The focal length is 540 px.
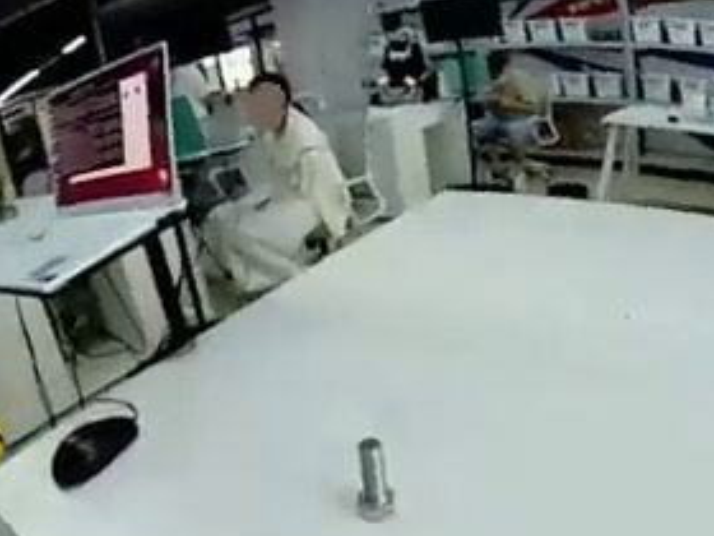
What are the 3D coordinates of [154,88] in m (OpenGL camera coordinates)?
(-0.293, 0.282, -0.744)

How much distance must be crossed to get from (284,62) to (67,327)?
494.5 centimetres

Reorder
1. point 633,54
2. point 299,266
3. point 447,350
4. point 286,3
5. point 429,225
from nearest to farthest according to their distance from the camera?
point 447,350 < point 429,225 < point 299,266 < point 633,54 < point 286,3

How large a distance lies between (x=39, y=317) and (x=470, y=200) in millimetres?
1793

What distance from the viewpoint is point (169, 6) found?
2.187m

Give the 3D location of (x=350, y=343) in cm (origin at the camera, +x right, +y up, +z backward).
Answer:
(-0.7, -9.5, -67.7)

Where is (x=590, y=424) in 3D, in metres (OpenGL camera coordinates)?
(0.225, -0.138, -0.461)

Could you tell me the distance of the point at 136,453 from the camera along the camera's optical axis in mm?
506

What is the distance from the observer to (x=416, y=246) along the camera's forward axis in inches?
39.36

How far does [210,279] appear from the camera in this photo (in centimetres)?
304.3

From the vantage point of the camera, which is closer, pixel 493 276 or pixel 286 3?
pixel 493 276

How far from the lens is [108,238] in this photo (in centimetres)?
68.7

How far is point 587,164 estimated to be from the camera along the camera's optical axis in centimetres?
481.1

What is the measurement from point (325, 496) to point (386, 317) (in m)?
0.339

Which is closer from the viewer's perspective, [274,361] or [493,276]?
[274,361]

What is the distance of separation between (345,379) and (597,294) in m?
0.389

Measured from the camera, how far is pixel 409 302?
768mm

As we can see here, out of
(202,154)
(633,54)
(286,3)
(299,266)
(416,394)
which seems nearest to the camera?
(416,394)

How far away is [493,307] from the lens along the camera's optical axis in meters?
0.721

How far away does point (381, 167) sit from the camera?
4.109 m

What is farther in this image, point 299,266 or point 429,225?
point 299,266

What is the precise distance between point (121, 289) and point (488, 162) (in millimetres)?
3573

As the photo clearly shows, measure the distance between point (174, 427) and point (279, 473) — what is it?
15.8 centimetres
